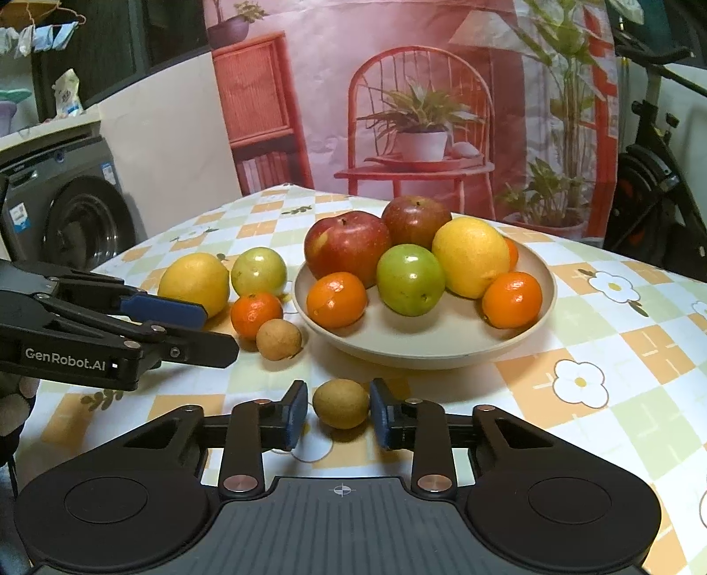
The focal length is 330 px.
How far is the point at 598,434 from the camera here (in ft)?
0.396

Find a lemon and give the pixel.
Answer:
(471, 257)

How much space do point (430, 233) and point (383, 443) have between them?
19.1 cm

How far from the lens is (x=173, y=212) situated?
3.948ft

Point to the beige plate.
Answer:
[424, 352]

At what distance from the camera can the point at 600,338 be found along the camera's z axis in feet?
0.574

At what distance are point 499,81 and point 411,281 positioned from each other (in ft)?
2.818

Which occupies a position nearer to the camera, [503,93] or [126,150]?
[503,93]

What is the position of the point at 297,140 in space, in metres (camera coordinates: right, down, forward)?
(-0.108, -0.446, 0.790)

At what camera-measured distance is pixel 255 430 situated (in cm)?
8.0

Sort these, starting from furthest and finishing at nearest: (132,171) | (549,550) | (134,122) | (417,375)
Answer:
(132,171) > (134,122) > (417,375) > (549,550)

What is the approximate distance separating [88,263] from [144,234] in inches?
11.56

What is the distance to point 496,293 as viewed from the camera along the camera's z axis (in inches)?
7.41

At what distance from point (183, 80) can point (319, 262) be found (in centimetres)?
119.3

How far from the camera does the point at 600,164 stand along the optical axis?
29.21 inches

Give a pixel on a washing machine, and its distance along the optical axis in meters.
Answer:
[75, 217], 0.960 meters

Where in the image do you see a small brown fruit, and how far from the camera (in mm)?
[341,403], 135 mm

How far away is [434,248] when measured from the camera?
22.9 cm

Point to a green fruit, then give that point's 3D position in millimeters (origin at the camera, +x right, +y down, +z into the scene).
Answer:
(410,279), at (44, -18, 199)

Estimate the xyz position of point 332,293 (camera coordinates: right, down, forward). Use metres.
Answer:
(-0.004, -0.010, 0.210)

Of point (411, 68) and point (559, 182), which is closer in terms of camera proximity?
point (411, 68)

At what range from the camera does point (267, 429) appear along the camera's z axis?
92 millimetres
